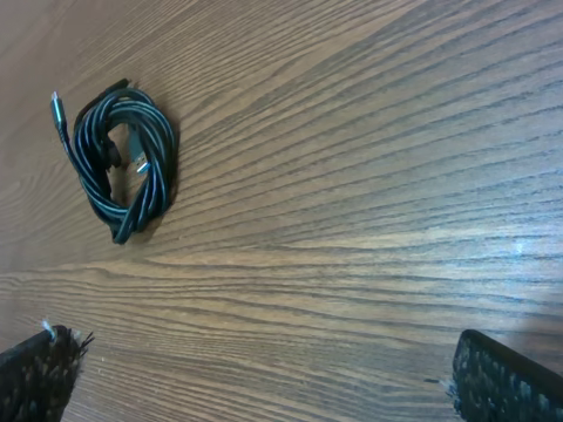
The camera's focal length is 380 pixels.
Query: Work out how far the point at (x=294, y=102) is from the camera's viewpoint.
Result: ~9.5 inches
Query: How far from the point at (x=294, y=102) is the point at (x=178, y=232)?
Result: ~5.1 inches
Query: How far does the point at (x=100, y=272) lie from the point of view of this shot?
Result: ~13.6 inches
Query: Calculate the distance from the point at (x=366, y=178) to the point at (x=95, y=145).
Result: ~9.0 inches
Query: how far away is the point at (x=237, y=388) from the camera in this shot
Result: ~9.2 inches
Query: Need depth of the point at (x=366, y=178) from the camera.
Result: ~8.1 inches
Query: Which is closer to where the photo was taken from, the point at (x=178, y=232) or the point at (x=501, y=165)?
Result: The point at (x=501, y=165)
